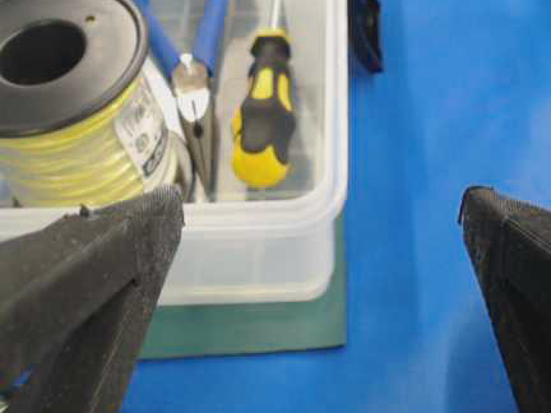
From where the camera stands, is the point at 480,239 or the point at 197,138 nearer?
the point at 480,239

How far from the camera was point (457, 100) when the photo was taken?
15.16 inches

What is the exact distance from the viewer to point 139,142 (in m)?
0.316

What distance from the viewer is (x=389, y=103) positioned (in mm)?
387

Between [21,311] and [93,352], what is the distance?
39 millimetres

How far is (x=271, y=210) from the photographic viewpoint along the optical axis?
0.272 m

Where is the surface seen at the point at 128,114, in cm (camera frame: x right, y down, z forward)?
(-5.5, -3.4, 30.2)

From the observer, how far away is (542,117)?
0.374 meters

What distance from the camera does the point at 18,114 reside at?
0.928 feet

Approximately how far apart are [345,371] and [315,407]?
0.058 feet

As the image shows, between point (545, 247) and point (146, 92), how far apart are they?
22.1 centimetres

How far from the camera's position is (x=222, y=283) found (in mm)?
325

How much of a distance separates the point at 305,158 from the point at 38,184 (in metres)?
0.121

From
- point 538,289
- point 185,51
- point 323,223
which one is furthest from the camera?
point 185,51

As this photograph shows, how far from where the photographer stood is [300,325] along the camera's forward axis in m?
0.326

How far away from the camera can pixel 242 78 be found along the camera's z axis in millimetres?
402

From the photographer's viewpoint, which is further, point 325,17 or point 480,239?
point 325,17

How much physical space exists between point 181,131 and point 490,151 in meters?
0.142

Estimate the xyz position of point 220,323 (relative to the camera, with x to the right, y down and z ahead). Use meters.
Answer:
(-0.022, 0.047, 0.330)

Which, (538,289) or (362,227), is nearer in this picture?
(538,289)

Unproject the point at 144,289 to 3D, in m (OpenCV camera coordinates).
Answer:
(-0.023, 0.015, 0.147)

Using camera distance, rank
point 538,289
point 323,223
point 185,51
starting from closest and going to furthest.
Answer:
point 538,289, point 323,223, point 185,51

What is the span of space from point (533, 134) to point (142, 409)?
21.0cm
